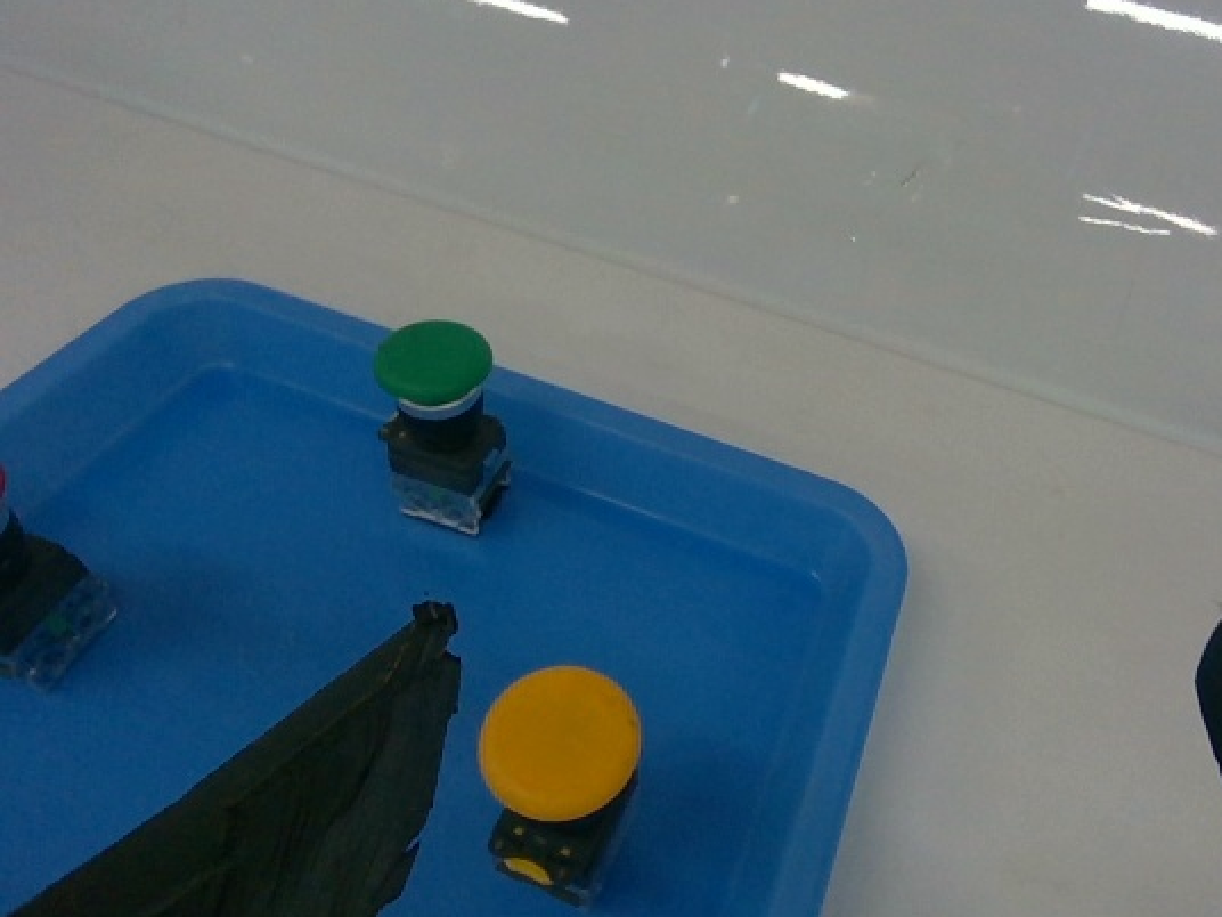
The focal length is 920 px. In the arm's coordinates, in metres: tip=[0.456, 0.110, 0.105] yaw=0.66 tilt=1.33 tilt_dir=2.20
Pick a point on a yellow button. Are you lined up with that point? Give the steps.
Yellow button: pixel (559, 774)
Spot straight below the gripper: below the picture
Error right in the picture: about -0.039 m
Error up in the picture: about 0.040 m
Picture right, in the arm's axes = (cos(yaw), sin(yaw)) = (cos(0.66), sin(0.66)) = (0.790, 0.613)
Picture up, in the arm's axes = (-sin(yaw), cos(yaw)) = (-0.613, 0.790)
Move = error right * picture right + error up * picture up = -0.039 * (0.790, 0.613) + 0.040 * (-0.613, 0.790) = (-0.055, 0.008) m
New position = tip + move = (0.456, 0.110) + (-0.055, 0.008) = (0.401, 0.118) m
Distance to move = sqrt((-0.055)^2 + 0.008^2) = 0.056 m
Lined up (within 0.02 m)? 0.056 >= 0.02, so no
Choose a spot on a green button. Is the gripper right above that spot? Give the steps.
Green button: pixel (438, 423)
Spot straight below the gripper: below the picture
Error right in the picture: about -0.098 m
Error up in the picture: about 0.162 m
Picture right, in the arm's axes = (cos(yaw), sin(yaw)) = (cos(0.66), sin(0.66)) = (0.790, 0.613)
Picture up, in the arm's axes = (-sin(yaw), cos(yaw)) = (-0.613, 0.790)
Move = error right * picture right + error up * picture up = -0.098 * (0.790, 0.613) + 0.162 * (-0.613, 0.790) = (-0.177, 0.068) m
New position = tip + move = (0.456, 0.110) + (-0.177, 0.068) = (0.279, 0.178) m
Distance to move = sqrt((-0.177)^2 + 0.068^2) = 0.190 m
Lined up (within 0.02 m)? 0.190 >= 0.02, so no
